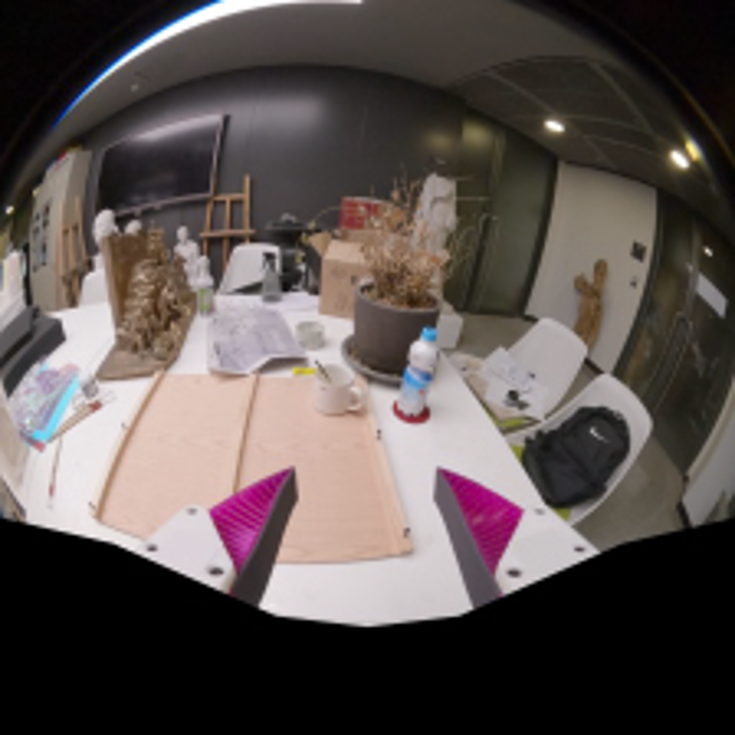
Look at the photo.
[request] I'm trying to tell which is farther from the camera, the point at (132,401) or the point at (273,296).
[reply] point at (273,296)
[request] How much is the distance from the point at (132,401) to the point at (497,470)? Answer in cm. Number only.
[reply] 86
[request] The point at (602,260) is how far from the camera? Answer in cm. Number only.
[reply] 226
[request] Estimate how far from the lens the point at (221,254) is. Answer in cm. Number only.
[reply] 231
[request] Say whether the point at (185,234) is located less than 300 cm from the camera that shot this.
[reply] Yes.
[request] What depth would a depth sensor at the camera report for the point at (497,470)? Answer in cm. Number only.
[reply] 53
